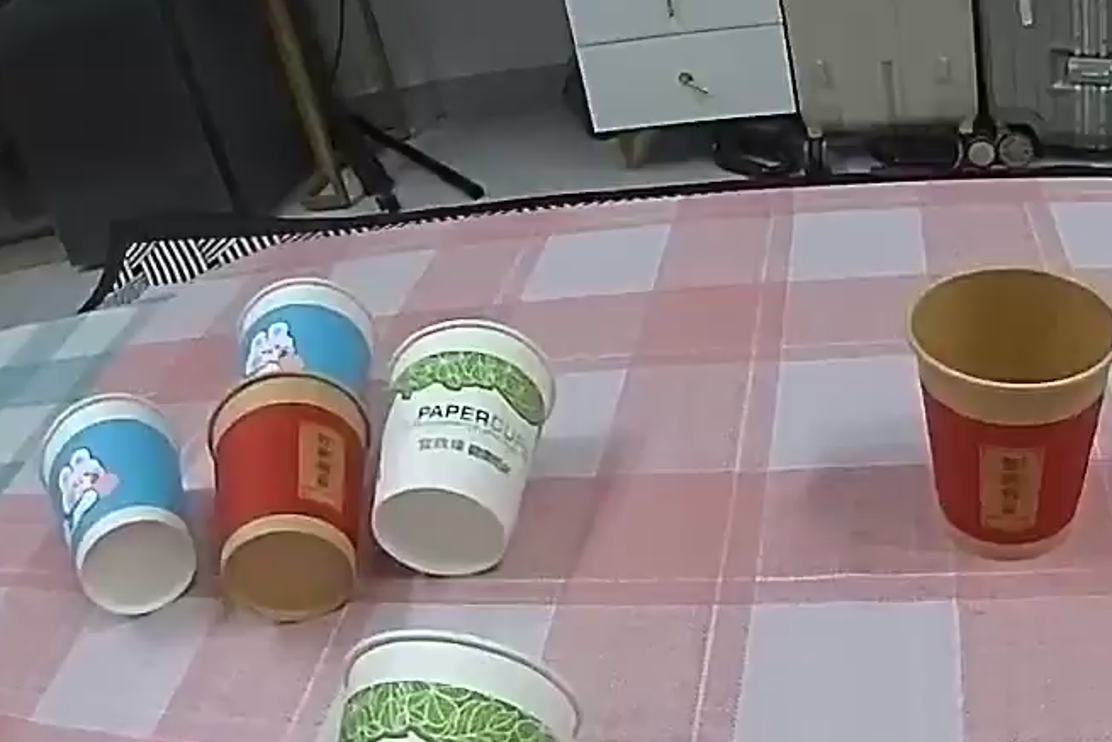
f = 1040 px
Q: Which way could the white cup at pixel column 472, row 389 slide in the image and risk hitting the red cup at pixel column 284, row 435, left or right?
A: left
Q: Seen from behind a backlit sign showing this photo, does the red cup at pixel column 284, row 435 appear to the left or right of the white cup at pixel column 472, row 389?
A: right
